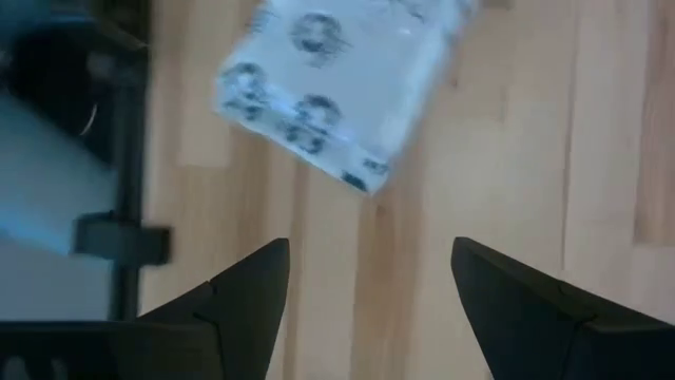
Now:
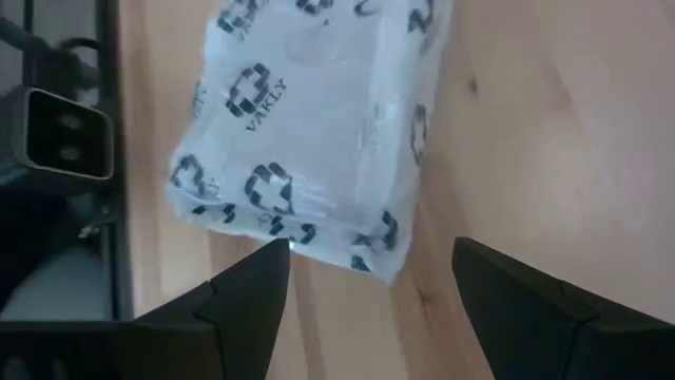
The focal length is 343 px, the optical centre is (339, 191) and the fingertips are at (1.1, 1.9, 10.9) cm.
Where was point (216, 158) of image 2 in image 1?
[277, 74]
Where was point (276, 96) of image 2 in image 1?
[343, 50]
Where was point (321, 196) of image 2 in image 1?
[354, 130]
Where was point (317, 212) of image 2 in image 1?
[344, 137]
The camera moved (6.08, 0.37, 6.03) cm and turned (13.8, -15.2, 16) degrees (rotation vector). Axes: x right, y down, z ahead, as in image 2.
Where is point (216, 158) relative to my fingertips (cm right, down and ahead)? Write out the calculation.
Same point in image 1: (277, 74)
Lens distortion: small
Corrected for the turn = (277, 74) rotated by (-13.8, 15.2, -16) degrees = (352, 169)
Parallax in x = 352 − 216 = 136 px
Pixels from centre = 352 − 339 = 13 px
Depth = (focal length × move right − pixels from centre × move ahead) / parallax = (343 × 6.08 − 13 × 6.03) / 136 = (2085.44 − 78.39) / 136 = 2007.05 / 136 = 14.8 cm
Right of the camera = (x − centre x) × depth / focal length = (216 − 339) × 14.8 / 343 = -5.3 cm
Down from the camera = (y − centre y) × depth / focal length = (158 − 191) × 14.8 / 343 = -1.4 cm
Offset = (right, down, depth) − fingertips = (-5.3, -1.4, 14.8) − (1.1, 1.9, 10.9) = (-6.4, -3.3, 3.9) cm
Between the fingers? no
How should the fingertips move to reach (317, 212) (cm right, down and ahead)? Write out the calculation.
Same point in image 1: (344, 137)
Lens distortion: small
Corrected for the turn = (344, 137) rotated by (-13.8, 15.2, -16) degrees = (432, 207)
Parallax in x = 432 − 317 = 115 px
Pixels from centre = 432 − 339 = 93 px
Depth = (focal length × move right − pixels from centre × move ahead) / parallax = (343 × 6.08 − 93 × 6.03) / 115 = (2085.44 − 560.79) / 115 = 1524.65 / 115 = 13.3 cm
Right of the camera = (x − centre x) × depth / focal length = (317 − 339) × 13.3 / 343 = -0.9 cm
Down from the camera = (y − centre y) × depth / focal length = (212 − 191) × 13.3 / 343 = 0.8 cm
Offset = (right, down, depth) − fingertips = (-0.9, 0.8, 13.3) − (1.1, 1.9, 10.9) = (-2.0, -1.1, 2.4) cm
Between the fingers? no
